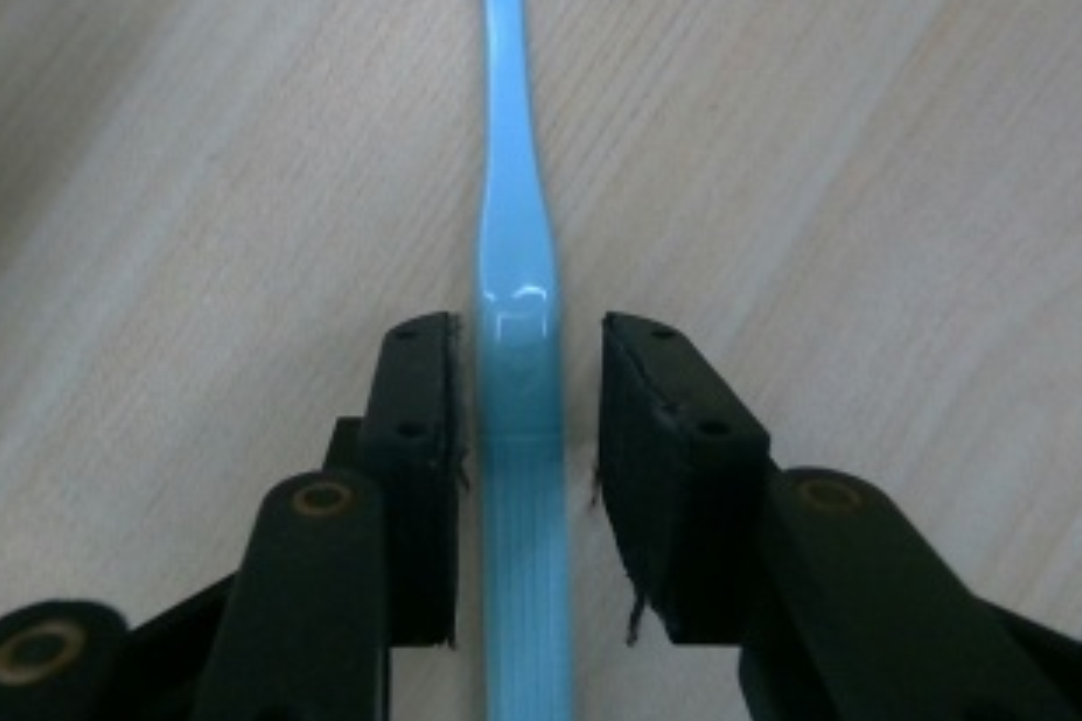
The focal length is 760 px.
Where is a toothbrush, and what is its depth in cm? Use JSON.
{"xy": [523, 505], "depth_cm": 11.1}
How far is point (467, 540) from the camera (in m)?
0.115
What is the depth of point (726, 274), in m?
0.115
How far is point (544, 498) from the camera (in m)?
0.111
